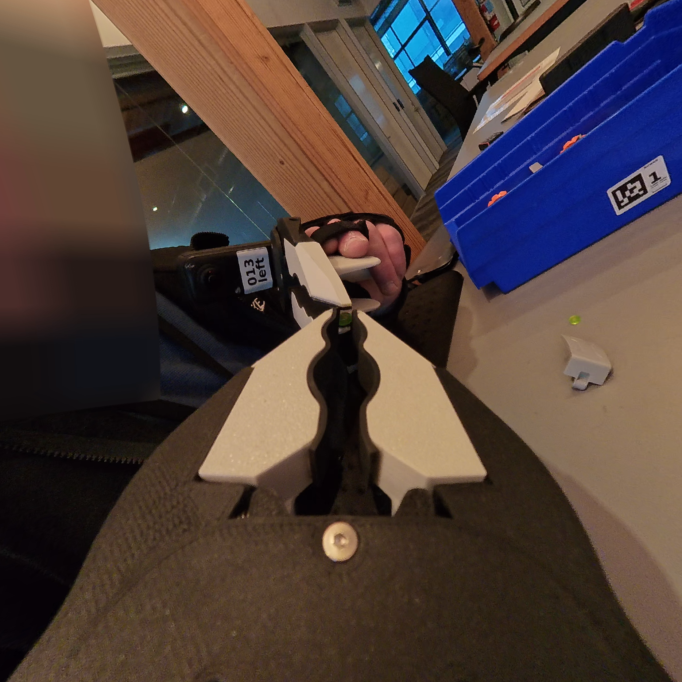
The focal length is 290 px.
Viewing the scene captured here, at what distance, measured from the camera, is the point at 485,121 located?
910mm

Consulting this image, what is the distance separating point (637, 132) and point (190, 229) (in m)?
2.564

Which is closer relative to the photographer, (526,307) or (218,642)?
(218,642)

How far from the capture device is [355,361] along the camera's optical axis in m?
0.393

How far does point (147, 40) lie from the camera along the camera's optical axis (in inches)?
23.30

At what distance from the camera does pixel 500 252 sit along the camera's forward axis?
0.303 meters

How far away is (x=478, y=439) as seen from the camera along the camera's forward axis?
0.234 ft

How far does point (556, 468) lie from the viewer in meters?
0.188

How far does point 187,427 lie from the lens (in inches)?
2.92

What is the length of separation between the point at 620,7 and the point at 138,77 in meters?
2.620

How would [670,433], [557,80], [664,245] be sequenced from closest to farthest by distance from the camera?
[670,433], [664,245], [557,80]

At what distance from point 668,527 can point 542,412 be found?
8.7 cm

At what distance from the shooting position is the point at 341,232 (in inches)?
8.48

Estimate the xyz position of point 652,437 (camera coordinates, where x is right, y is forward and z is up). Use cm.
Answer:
(17.7, 16.4, -5.4)

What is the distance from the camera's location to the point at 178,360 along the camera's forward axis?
331 millimetres

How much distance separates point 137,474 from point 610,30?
82.5 cm

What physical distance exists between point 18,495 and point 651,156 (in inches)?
22.26

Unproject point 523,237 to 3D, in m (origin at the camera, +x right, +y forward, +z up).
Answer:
(0.183, 0.291, 0.104)

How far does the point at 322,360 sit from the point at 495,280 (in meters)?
0.296

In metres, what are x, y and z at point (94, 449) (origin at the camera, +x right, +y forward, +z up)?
(-0.199, 0.241, -0.088)

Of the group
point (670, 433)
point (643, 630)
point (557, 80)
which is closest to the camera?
point (643, 630)

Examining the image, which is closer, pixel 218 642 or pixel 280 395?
pixel 218 642
